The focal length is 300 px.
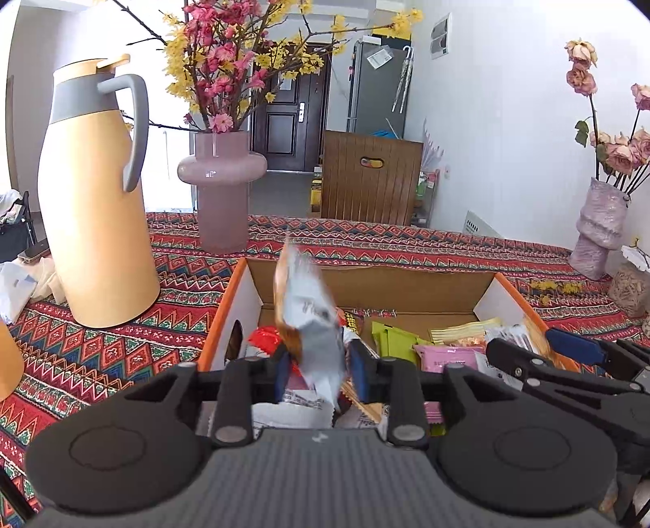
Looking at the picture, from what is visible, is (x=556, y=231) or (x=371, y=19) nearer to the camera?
(x=556, y=231)

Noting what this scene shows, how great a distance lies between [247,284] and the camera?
1.077 feet

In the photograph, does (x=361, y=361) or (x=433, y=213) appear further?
(x=433, y=213)

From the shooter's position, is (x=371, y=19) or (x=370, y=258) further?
(x=371, y=19)

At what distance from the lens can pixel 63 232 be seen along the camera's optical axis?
0.239 m

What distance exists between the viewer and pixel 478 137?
135.8cm

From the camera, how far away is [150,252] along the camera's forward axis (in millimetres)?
346

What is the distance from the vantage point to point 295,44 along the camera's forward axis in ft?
1.299

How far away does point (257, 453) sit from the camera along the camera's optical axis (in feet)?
0.173

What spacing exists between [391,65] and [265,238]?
2815 mm

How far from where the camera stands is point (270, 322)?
13.60 inches

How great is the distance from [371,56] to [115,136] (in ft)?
9.804

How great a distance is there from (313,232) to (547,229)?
2.897 feet

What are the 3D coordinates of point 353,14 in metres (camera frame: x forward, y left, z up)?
(3.085, -0.448, 3.582)

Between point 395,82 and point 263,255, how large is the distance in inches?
112.24

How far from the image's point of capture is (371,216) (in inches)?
47.19

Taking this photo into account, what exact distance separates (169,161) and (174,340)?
267.2 cm

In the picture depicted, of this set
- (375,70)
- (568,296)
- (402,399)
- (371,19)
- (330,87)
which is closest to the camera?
(402,399)

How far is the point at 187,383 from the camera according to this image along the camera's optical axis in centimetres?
8.2

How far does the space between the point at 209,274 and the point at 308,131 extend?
447.8 centimetres

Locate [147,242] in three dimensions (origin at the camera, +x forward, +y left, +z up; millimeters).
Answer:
(334, 217, 35)

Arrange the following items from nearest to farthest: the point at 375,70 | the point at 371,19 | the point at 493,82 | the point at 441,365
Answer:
the point at 441,365 → the point at 493,82 → the point at 375,70 → the point at 371,19

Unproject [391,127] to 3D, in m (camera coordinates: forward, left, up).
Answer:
(2.760, -0.703, 1.445)
